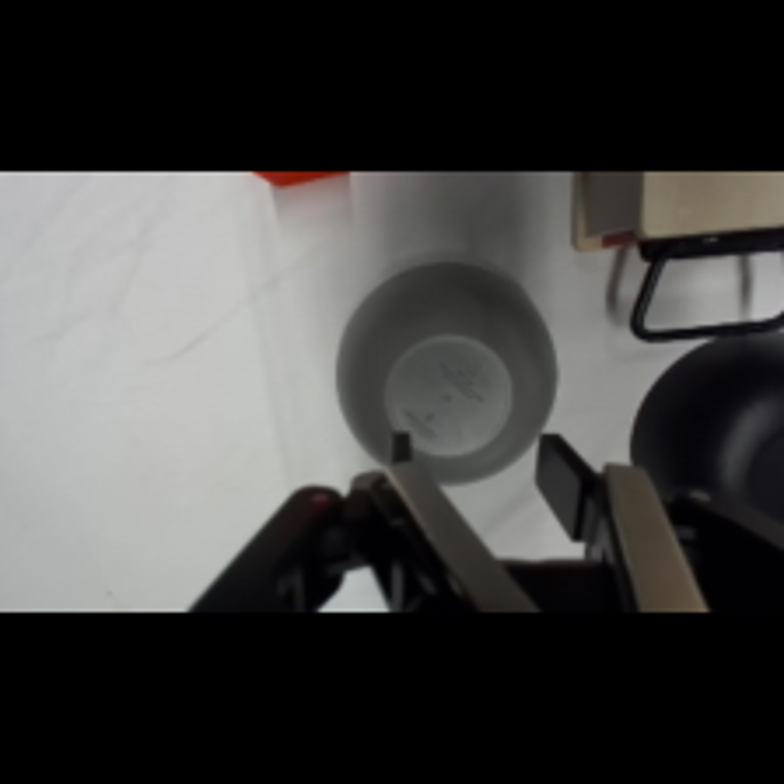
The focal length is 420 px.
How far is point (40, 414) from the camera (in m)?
0.37
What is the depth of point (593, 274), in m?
0.32
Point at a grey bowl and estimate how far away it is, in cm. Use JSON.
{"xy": [456, 358], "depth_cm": 27.8}
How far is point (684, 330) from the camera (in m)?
0.29
